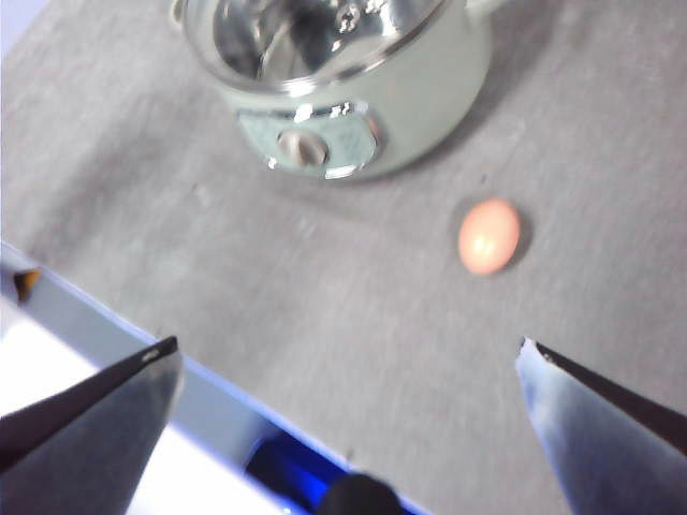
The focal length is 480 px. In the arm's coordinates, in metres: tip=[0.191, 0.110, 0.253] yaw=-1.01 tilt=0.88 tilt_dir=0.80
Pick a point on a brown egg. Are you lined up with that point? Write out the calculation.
Brown egg: pixel (490, 230)
Where the gripper would land if it went straight down: (442, 445)
Error right in the picture ≈ 0.051 m
Error up in the picture ≈ 0.145 m
Picture right, in the arm's axes = (cos(yaw), sin(yaw)) = (cos(-1.01), sin(-1.01)) = (0.532, -0.847)
Picture up, in the arm's axes = (-sin(yaw), cos(yaw)) = (0.847, 0.532)
Move = error right * picture right + error up * picture up = 0.051 * (0.532, -0.847) + 0.145 * (0.847, 0.532) = (0.150, 0.034) m
Target = tip + move = (0.191, 0.110) + (0.150, 0.034) = (0.341, 0.144) m
Distance to move = sqrt(0.150^2 + 0.034^2) = 0.154 m
Lined up (within 0.02 m)? 0.154 >= 0.02, so no
